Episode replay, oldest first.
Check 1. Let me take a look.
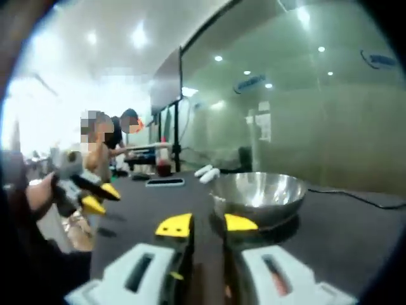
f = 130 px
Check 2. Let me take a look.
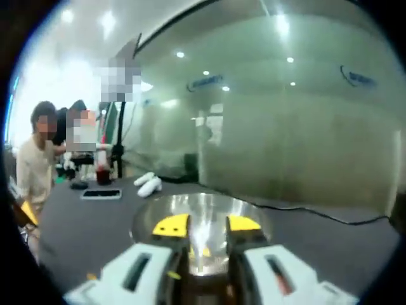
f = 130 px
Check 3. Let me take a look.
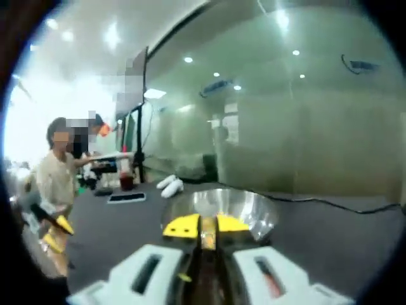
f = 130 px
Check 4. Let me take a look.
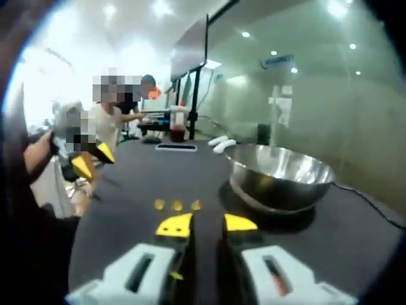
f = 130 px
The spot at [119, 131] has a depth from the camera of 96.2 cm.
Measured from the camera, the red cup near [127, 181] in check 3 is 57.0 cm away.
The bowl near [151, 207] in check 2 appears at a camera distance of 18.8 cm.
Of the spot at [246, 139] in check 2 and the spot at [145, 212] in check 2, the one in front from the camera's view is the spot at [145, 212] in check 2.
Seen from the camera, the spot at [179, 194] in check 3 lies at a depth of 53.9 cm.
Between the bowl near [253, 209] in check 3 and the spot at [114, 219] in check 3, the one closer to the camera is the bowl near [253, 209] in check 3.
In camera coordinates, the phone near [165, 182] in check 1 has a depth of 55.3 cm.
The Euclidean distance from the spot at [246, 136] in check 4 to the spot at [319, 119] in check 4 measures 50.8 cm.
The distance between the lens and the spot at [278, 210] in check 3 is 33.5 cm.
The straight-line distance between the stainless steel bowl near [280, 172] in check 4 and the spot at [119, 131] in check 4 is 119.1 cm.
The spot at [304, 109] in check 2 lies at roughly 39.1 cm from the camera.
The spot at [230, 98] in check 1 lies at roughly 85.2 cm from the camera.
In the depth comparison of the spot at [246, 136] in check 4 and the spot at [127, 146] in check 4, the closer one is the spot at [127, 146] in check 4.
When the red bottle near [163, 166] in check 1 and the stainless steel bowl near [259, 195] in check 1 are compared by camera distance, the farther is the red bottle.
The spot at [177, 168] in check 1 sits 103.5 cm from the camera.
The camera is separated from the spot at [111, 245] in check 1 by 14.7 cm.
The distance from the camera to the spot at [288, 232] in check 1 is 19.5 cm.
